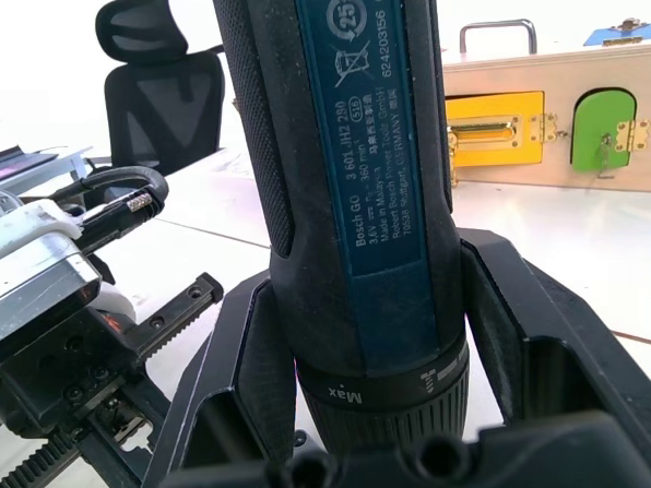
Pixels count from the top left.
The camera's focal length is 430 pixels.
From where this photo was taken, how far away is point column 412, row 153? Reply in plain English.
I'd estimate 0.066 metres.
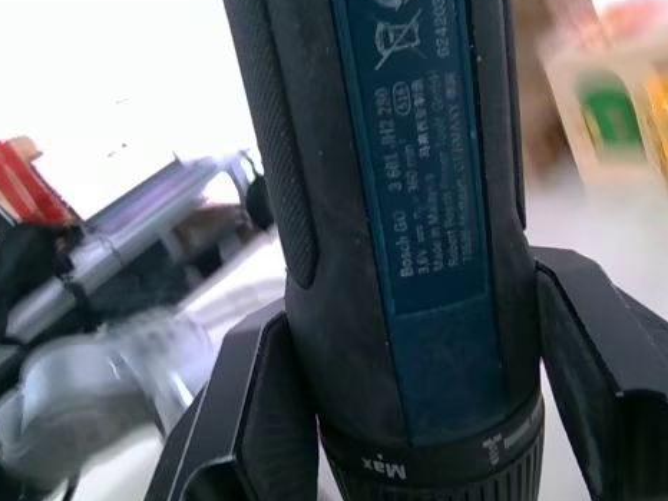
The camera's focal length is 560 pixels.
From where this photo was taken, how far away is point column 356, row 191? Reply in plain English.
I'd estimate 0.065 metres.
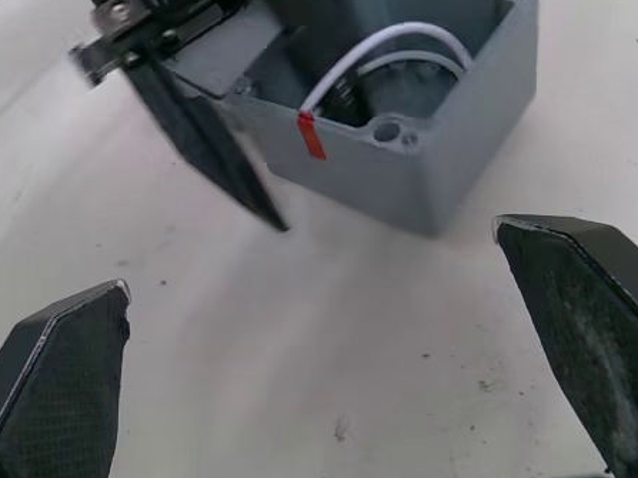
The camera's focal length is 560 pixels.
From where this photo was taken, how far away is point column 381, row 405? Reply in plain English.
I'd estimate 0.155 metres.
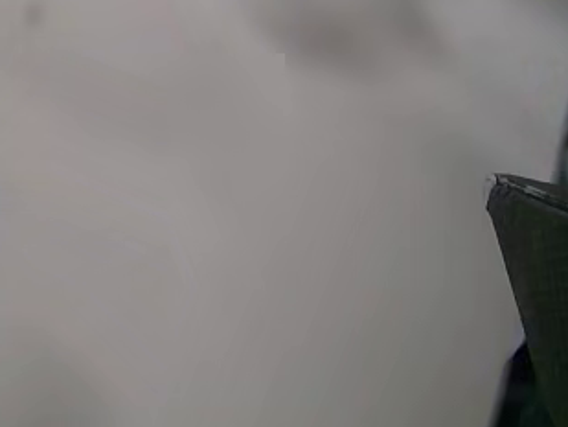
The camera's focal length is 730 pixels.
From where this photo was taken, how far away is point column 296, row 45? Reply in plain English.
I'd estimate 0.203 metres.
